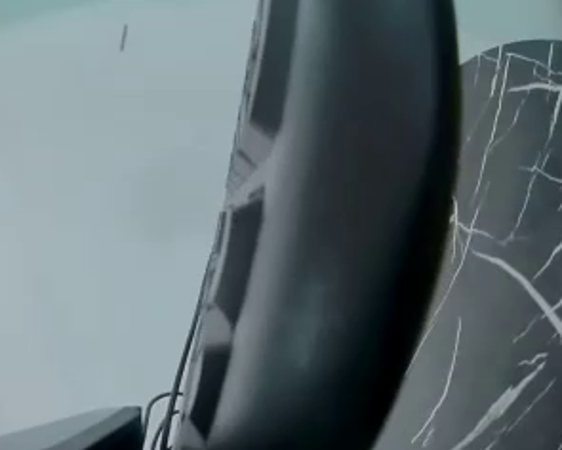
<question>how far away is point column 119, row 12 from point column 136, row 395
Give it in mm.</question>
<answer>roughly 1284 millimetres</answer>
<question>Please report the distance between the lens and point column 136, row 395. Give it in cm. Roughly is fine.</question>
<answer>Estimated at 83 centimetres.</answer>
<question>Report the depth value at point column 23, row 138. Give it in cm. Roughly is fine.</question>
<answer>Point column 23, row 138 sits about 70 centimetres away.</answer>
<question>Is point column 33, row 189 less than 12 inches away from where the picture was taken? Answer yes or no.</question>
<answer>no</answer>
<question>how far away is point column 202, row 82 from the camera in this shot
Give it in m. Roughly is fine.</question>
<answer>Estimated at 0.72 metres.</answer>
